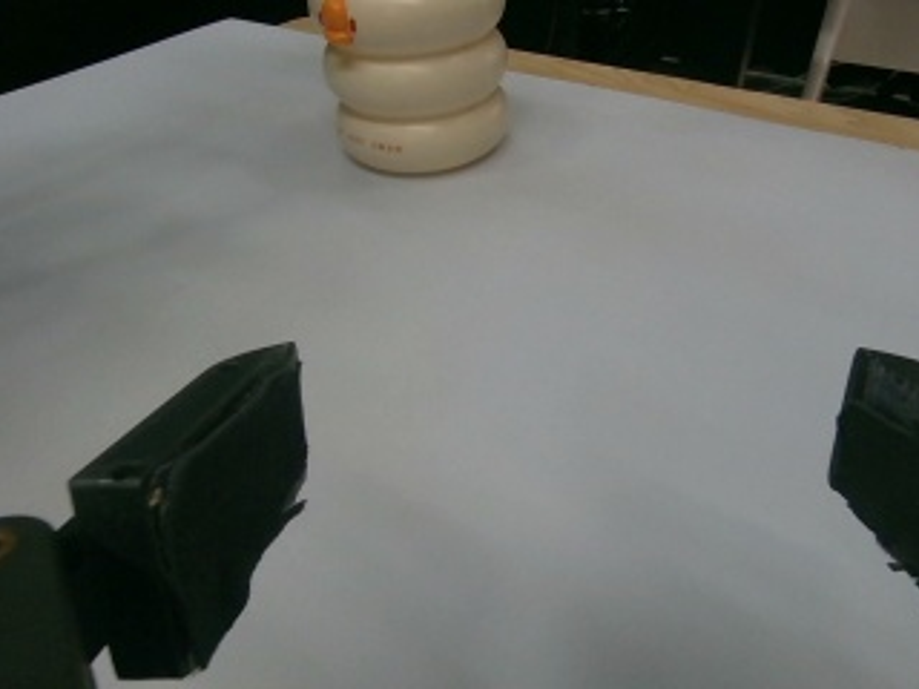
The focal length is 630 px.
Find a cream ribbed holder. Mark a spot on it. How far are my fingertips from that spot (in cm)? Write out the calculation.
Where the fingertips would meet: pixel (553, 380), depth ≈ 11.2 cm
Cream ribbed holder: pixel (414, 55), depth ≈ 30.7 cm
Ahead = object depth - fingertip depth = 30.7 - 11.2 = 19.5 cm
Right of the fingertips ≈ -5.3 cm
Down from the fingertips ≈ -14.9 cm
Straight-line distance = √(ahead² + right² + down²) = √(19.5² + (-5.3)² + (-14.9)²) = 25.1 cm
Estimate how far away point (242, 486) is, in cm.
7.2
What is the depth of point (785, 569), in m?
0.174
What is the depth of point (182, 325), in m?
0.263
